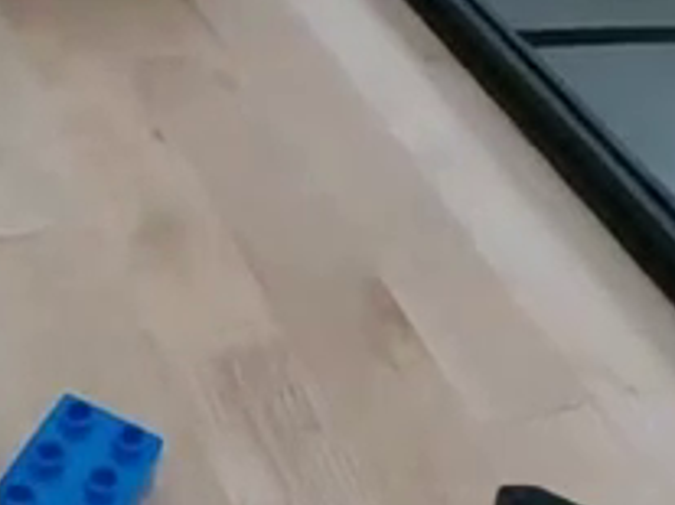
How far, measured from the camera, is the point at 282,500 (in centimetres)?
30.0

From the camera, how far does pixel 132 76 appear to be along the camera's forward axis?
0.437 metres

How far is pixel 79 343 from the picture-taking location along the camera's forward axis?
321 mm

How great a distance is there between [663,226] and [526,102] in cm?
9.2

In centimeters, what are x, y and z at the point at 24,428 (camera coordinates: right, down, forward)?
(-9.0, 5.0, 29.0)

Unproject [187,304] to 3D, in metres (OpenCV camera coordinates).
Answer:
(-0.050, 0.017, 0.348)

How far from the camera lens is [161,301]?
1.133 feet

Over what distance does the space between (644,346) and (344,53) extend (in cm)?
18.9

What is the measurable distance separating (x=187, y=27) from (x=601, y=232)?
0.196 metres

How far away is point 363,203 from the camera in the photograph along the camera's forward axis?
41.6cm

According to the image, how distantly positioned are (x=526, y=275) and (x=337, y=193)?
76 mm

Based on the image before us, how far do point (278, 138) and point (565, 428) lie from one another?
16.1cm

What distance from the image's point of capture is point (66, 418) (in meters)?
0.270

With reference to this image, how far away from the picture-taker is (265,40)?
488 millimetres

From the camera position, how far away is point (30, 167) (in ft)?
1.237

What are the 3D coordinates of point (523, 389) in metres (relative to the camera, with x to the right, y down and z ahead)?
(0.060, 0.046, 0.365)

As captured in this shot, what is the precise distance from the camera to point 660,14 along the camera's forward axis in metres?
2.577
